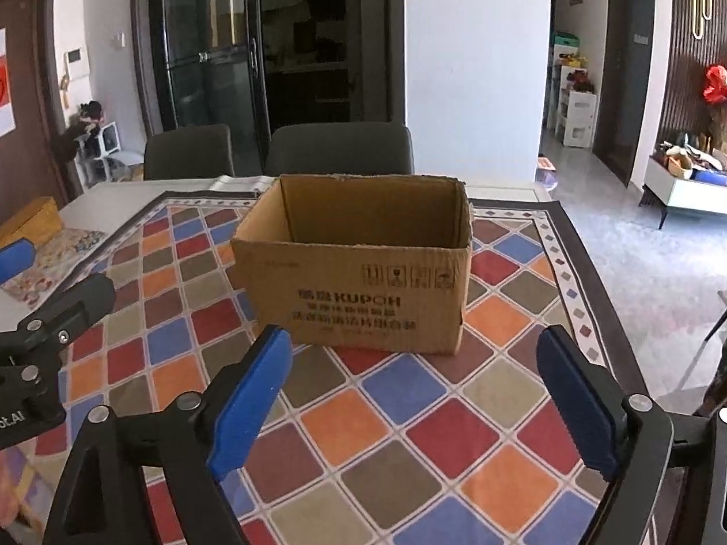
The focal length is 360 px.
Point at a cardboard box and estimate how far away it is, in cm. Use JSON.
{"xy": [340, 261], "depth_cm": 30.9}
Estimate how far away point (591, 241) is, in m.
1.895
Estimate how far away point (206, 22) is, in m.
1.392
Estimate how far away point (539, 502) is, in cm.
22.4
